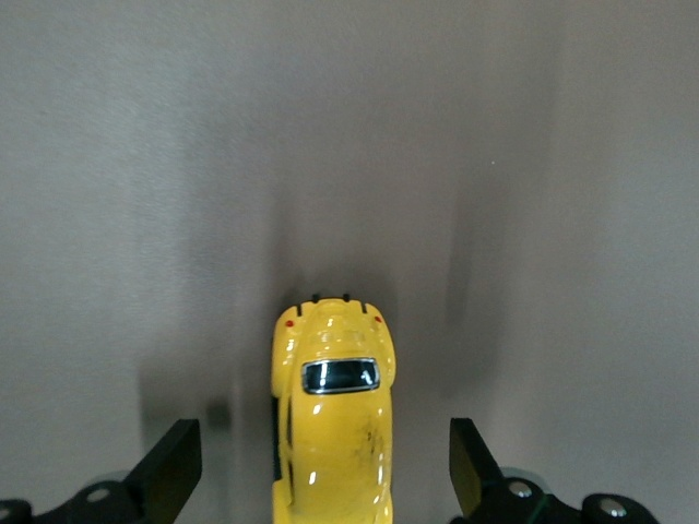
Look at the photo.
the spot at pixel (299, 452) vs the spot at pixel (416, 285) farther: the spot at pixel (416, 285)
viewer distance to the spot at pixel (296, 287): 15.4 centimeters
the spot at pixel (471, 121) camera depth: 15.6 centimeters
